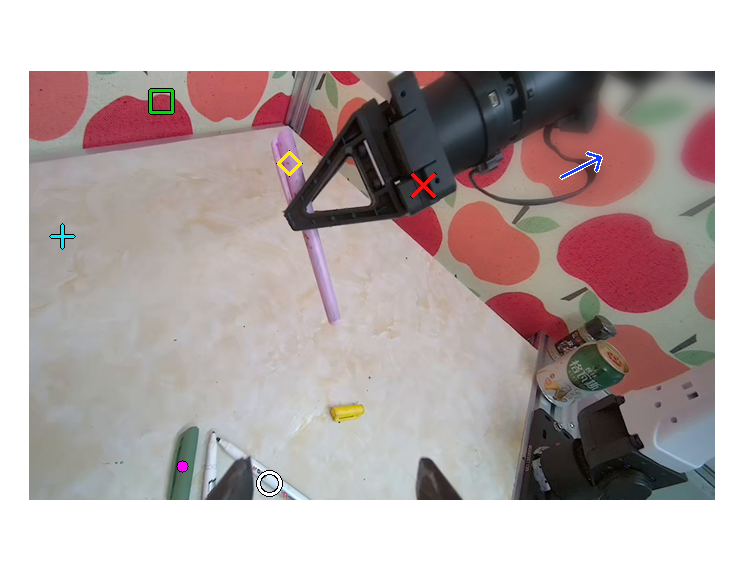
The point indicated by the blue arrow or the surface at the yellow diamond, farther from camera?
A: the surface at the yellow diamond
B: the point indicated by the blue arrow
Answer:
B
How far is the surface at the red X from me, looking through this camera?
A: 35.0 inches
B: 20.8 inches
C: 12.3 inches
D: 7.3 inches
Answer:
D
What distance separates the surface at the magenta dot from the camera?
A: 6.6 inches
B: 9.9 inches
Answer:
B
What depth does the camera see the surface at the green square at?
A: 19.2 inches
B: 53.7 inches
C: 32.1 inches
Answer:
A
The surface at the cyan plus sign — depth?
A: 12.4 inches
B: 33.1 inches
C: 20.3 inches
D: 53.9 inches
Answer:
A
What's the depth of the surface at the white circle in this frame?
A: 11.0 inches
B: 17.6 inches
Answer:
A
